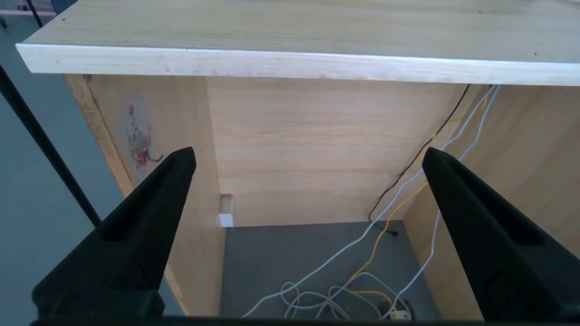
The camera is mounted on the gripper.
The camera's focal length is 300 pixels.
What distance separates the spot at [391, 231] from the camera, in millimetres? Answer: around 1205 millimetres
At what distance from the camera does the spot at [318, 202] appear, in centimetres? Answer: around 111.2 centimetres
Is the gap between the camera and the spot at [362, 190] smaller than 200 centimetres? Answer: yes
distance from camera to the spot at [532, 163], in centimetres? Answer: around 69.4 centimetres
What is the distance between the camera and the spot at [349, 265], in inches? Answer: around 43.5 inches
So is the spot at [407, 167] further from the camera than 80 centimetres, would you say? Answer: yes
